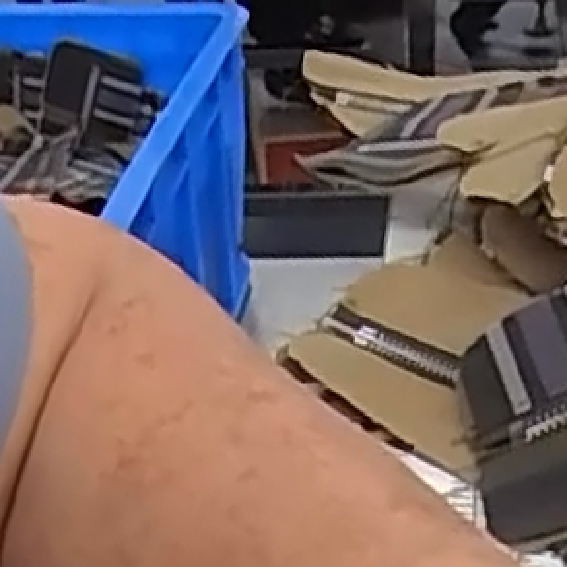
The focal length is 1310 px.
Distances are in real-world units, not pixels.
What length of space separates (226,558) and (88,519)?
0.032 metres

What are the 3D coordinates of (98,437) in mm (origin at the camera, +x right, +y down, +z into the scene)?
(-38, 31, 268)

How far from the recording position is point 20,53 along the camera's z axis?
90.4 cm

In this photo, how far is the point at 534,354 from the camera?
36.1cm

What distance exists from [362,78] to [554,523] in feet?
0.885

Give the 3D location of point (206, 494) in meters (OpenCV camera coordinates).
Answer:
(-0.015, 0.041, 0.258)

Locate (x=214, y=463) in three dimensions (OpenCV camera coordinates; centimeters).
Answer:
(-1.4, 3.5, 26.1)

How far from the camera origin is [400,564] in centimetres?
24.4

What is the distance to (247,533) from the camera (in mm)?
251

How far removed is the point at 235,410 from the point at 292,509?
2.5 centimetres

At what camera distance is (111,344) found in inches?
10.98

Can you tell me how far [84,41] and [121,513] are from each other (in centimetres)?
69.4

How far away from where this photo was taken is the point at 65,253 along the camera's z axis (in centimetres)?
29.9

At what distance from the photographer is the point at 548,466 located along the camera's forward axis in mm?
346

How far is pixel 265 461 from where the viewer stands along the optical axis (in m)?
0.261

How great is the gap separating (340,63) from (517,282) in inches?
7.31

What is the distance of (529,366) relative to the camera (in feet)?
1.184
